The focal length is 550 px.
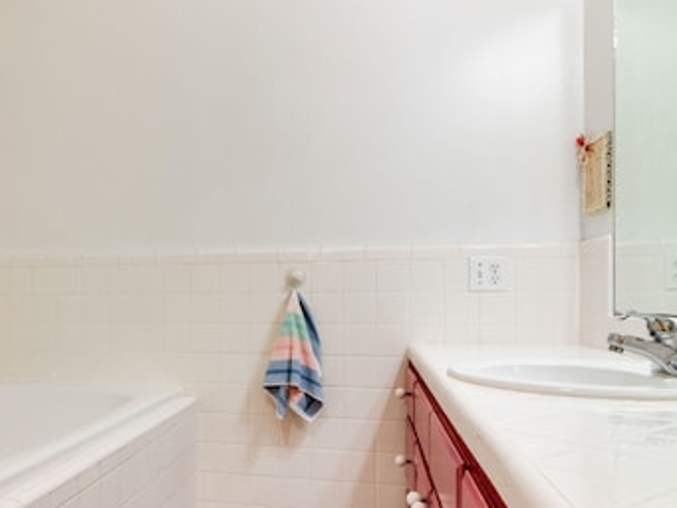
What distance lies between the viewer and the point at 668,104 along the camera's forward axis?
1574 mm

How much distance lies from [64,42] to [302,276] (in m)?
1.34

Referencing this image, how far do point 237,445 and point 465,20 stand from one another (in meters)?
1.68

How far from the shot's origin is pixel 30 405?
1789 millimetres

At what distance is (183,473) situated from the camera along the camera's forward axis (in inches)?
69.6

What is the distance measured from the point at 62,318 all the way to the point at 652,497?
2035mm

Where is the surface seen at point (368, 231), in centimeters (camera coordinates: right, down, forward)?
(9, -7, 201)

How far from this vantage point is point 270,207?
202 cm

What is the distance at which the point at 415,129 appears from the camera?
2.04 m

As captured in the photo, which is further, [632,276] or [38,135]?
[38,135]

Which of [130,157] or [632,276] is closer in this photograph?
[632,276]

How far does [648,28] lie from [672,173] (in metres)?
0.40

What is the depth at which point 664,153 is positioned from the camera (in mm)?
1579

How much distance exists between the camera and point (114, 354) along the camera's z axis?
197cm

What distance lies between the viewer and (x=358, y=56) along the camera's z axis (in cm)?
207

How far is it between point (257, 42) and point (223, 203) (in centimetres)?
60

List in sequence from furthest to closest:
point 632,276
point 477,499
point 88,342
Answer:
point 88,342 > point 632,276 > point 477,499

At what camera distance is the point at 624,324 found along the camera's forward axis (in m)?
1.66

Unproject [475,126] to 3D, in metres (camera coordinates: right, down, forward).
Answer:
(0.43, -0.42, 2.04)

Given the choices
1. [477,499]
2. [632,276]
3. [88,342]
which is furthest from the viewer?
[88,342]

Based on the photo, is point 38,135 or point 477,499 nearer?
point 477,499

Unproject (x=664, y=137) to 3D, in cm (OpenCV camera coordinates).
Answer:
(77, -27, 158)

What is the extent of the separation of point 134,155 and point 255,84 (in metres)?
0.53
